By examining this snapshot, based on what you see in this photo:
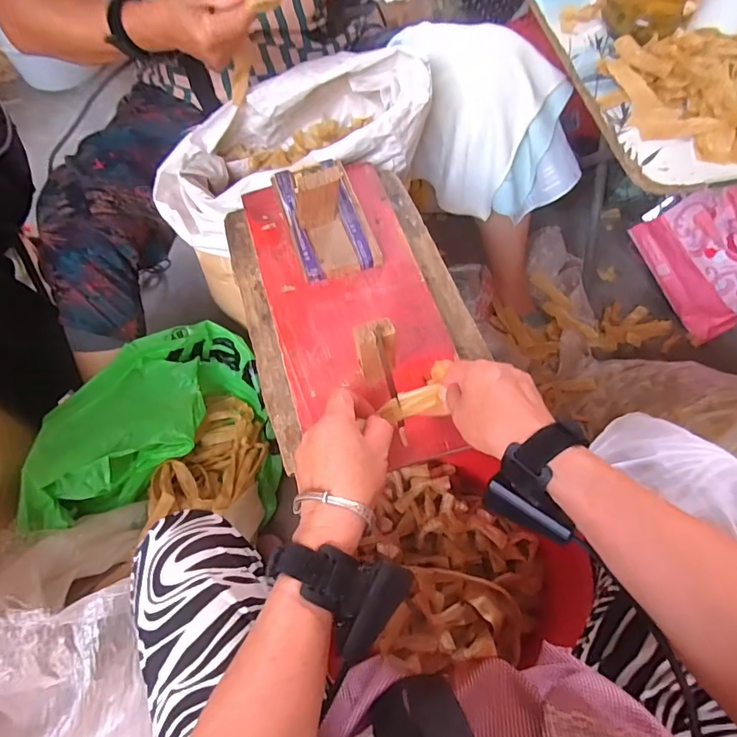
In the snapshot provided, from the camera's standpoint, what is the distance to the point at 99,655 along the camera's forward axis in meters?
0.514

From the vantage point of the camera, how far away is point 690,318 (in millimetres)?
959

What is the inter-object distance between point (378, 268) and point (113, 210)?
16.88 inches

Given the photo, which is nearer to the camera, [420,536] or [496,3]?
[420,536]

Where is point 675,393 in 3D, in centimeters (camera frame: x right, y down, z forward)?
(47.8, 3.9, 73.6)

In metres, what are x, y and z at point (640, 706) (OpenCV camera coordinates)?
(0.200, 0.250, 0.349)

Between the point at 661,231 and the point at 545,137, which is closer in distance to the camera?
the point at 545,137

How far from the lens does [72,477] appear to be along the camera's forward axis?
26.78 inches

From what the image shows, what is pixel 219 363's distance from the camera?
2.916ft

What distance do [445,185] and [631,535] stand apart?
2.099 ft

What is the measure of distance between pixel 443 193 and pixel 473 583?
60.0 cm

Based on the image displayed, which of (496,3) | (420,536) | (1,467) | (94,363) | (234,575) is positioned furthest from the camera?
(496,3)

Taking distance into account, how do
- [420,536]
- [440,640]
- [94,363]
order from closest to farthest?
[440,640] → [420,536] → [94,363]

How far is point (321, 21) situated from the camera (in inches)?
26.76

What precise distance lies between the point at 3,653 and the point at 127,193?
1.928ft

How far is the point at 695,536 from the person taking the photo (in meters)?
0.279

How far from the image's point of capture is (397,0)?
1.066 m

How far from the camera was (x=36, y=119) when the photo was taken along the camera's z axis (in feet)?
4.313

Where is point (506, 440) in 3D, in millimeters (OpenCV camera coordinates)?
(99, 51, 338)

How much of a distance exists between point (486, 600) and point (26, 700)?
1.685 ft

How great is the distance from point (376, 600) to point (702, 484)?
280mm

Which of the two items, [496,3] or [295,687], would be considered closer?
[295,687]

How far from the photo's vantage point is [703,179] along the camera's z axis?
0.504 meters
